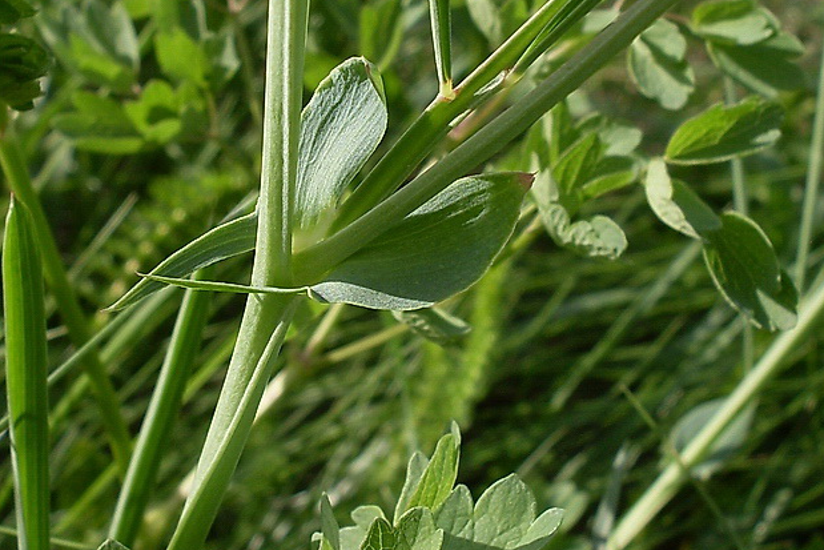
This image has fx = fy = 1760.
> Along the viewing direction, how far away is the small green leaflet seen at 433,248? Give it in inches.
8.5 in or so.
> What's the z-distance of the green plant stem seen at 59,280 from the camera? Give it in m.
Roughly 0.277 m from the viewpoint.
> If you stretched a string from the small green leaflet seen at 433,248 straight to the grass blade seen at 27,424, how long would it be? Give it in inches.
Close to 2.5 in.
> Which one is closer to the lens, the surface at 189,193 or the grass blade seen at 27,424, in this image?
Should be the grass blade seen at 27,424.
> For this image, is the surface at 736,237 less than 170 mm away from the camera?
No
